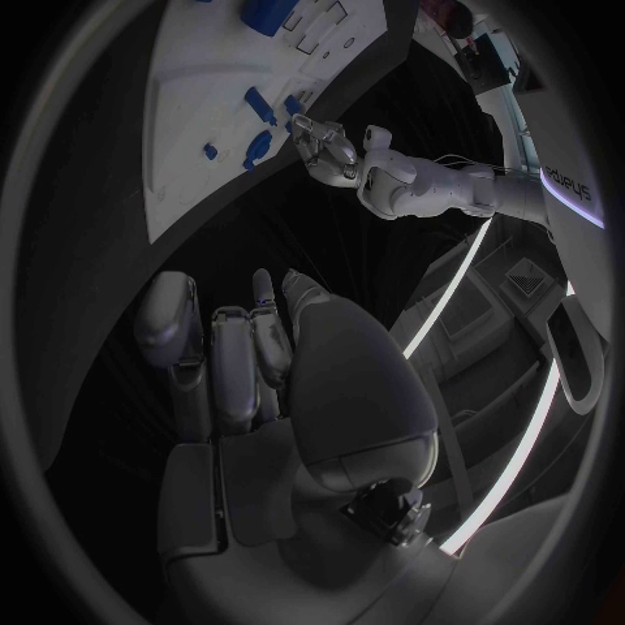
Prompt: What distance separates point column 464, row 324 from the camera?
Response: 175.9 centimetres

Prompt: Which object has the greater depth, point column 456, row 339 or point column 180, row 160?
Response: point column 456, row 339

Prompt: Tell me: point column 179, row 175 or point column 425, row 370, which is nearer the camera?
Response: point column 179, row 175

